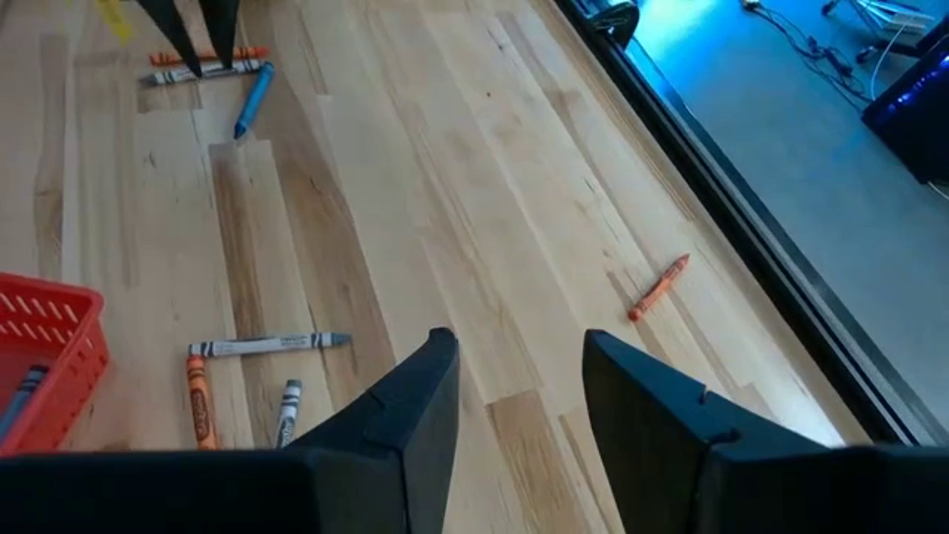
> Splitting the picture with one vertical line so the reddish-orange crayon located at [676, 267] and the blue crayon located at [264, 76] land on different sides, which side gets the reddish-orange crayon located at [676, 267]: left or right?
right
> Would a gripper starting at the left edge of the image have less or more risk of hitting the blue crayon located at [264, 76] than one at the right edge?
more
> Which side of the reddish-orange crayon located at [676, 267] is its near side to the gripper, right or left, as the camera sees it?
left
